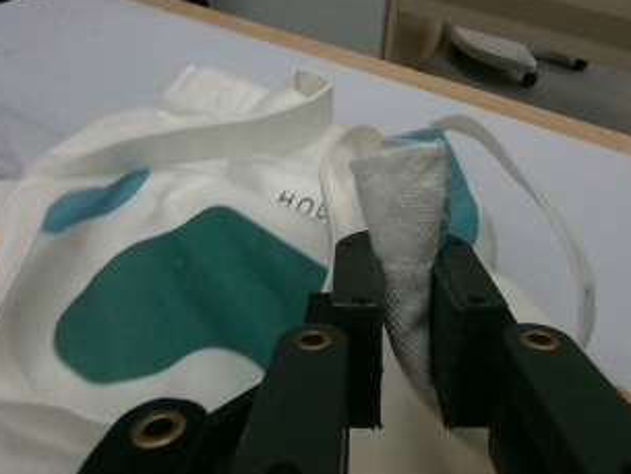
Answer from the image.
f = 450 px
In the depth comparison of the folded white textured cloth near column 398, row 210 and the surface at column 605, row 116, the closer one is the folded white textured cloth near column 398, row 210.
The z-distance from the camera to the surface at column 621, row 102 is 1596mm.
In this photo, of the surface at column 220, row 27 and the surface at column 56, row 452, the more distant one is the surface at column 220, row 27.
In terms of distance to the camera, between the surface at column 561, row 61 and the surface at column 263, row 79 the larger belongs to the surface at column 561, row 61.
From where the picture was taken, the surface at column 553, row 46 is about 1251mm away.
